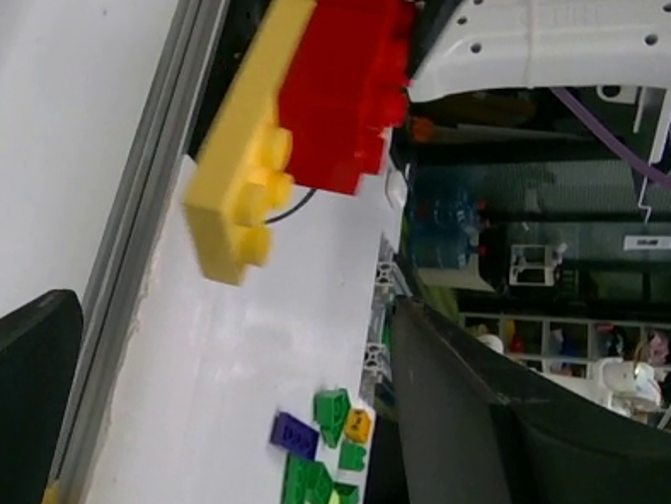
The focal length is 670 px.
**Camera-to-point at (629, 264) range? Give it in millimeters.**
The picture puts the point at (629, 264) at a depth of 5013 mm.

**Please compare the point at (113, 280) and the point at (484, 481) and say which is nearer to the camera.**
For the point at (113, 280) versus the point at (484, 481), closer to the camera is the point at (484, 481).

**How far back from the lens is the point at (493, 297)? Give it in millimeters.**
The camera is separated from the point at (493, 297) by 5650 mm.

